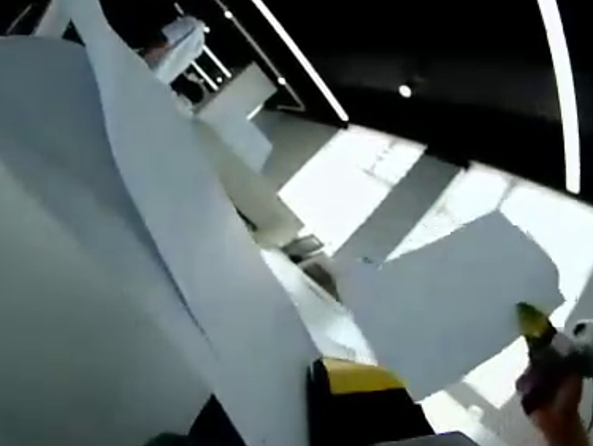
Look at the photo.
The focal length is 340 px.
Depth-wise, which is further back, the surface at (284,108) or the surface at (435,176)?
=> surface at (284,108)
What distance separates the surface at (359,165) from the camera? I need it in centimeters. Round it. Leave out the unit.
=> 419
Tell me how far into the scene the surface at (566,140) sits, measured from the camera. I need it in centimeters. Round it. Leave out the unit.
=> 165
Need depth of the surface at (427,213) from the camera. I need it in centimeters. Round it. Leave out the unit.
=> 313
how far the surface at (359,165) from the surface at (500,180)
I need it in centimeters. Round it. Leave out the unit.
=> 185
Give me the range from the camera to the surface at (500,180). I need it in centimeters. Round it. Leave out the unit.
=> 280
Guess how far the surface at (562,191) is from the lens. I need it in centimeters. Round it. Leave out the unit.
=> 228
